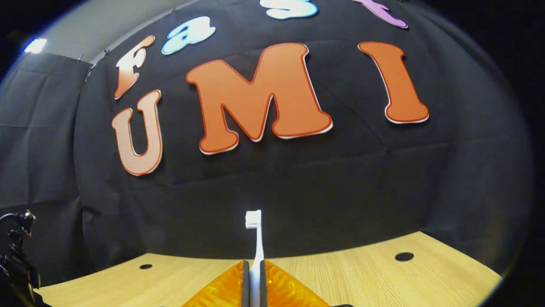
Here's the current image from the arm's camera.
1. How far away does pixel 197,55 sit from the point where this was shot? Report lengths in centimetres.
49.7 centimetres
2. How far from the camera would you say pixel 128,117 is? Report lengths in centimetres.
54.9 centimetres
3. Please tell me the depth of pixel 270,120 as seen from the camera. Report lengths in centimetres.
48.7 centimetres
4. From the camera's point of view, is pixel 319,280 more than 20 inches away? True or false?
False
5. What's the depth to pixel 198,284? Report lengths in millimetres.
376 millimetres
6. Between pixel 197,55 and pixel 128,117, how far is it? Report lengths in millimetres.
361 millimetres
